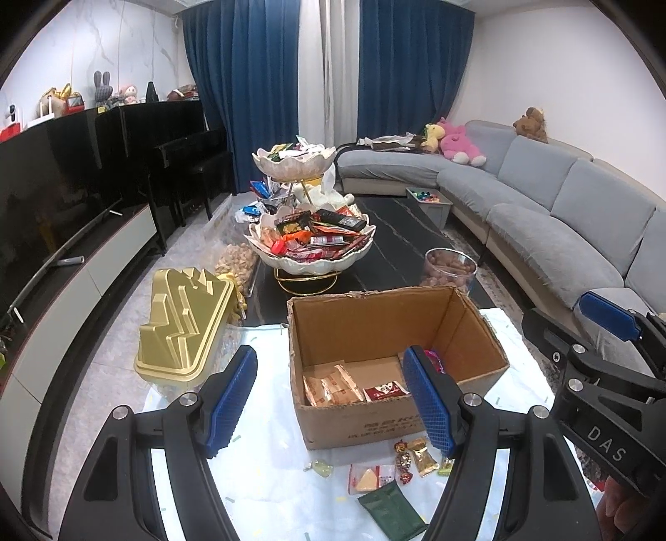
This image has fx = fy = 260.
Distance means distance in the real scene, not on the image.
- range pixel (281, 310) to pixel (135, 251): 1251 mm
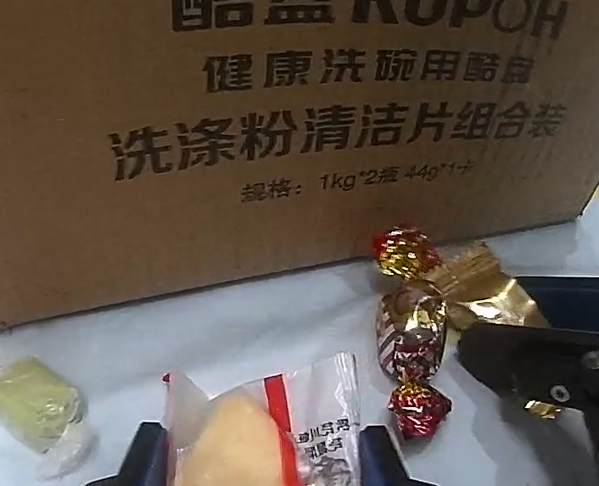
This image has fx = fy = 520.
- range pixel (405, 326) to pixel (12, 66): 111 mm
